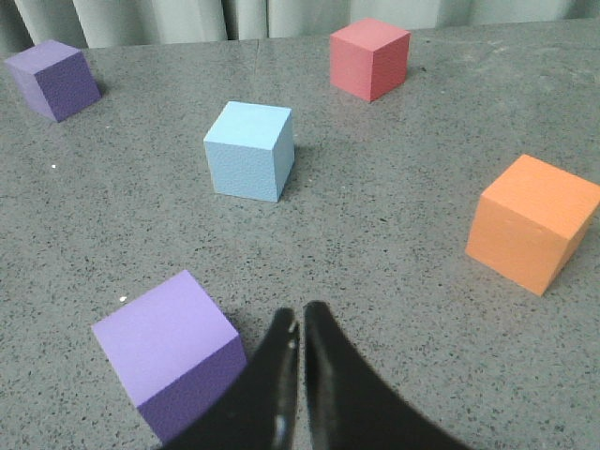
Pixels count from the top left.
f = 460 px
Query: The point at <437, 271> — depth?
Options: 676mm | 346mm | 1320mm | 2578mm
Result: 346mm
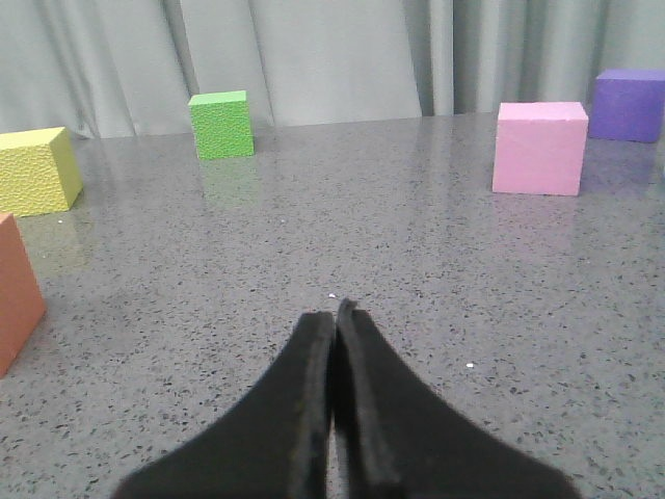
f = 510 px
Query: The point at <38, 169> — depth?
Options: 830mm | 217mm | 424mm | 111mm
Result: 424mm
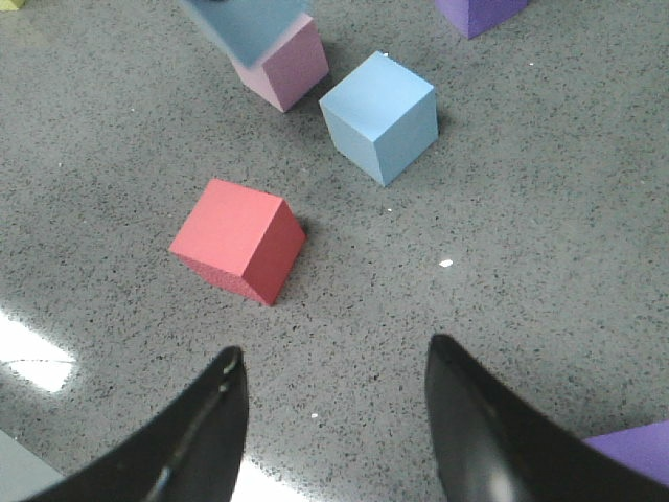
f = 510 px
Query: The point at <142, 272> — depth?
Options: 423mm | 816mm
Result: 423mm
